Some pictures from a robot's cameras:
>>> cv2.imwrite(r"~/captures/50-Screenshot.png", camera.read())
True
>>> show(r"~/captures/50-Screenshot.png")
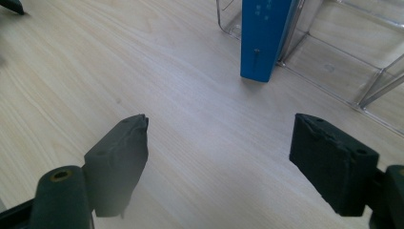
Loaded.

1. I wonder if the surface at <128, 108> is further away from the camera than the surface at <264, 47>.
Yes
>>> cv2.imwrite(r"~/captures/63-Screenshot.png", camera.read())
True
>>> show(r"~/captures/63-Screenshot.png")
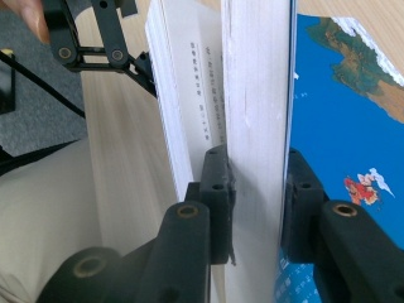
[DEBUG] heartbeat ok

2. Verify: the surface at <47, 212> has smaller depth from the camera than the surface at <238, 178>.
No
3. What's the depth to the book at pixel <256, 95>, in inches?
3.2 inches
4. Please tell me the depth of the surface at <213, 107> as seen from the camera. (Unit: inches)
5.0 inches
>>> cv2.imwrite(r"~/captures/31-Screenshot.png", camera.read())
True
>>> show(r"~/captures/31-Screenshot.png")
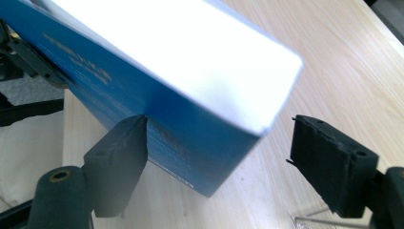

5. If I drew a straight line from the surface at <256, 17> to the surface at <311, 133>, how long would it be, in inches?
15.6 inches
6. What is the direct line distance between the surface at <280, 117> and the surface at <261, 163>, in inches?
3.1 inches
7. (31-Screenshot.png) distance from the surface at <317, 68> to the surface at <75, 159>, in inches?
16.1 inches
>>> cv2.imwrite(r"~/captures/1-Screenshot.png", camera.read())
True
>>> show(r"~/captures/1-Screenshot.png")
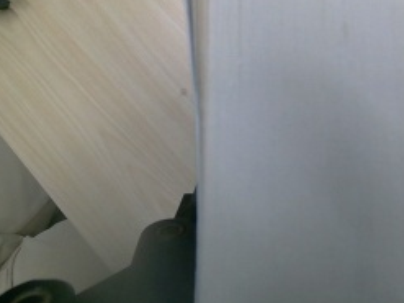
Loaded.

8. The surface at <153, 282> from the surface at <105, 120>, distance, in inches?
11.5 inches
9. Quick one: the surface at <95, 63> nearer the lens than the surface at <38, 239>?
Yes
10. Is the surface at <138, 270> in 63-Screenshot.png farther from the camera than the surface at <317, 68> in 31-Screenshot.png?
No
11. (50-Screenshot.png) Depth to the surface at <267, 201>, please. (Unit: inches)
6.8 inches
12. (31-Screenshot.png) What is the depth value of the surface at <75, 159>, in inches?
11.3 inches
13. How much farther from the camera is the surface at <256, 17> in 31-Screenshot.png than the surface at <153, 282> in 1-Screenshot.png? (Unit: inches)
13.5 inches
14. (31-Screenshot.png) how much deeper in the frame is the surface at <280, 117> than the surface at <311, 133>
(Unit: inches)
9.5 inches
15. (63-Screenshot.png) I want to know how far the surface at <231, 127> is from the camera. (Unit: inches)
3.5 inches
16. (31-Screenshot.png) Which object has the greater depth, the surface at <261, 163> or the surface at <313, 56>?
The surface at <313, 56>
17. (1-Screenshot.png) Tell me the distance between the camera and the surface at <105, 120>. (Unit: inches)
13.6 inches
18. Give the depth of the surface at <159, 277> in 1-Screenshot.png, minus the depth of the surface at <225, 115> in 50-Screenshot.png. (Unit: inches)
-5.3 inches
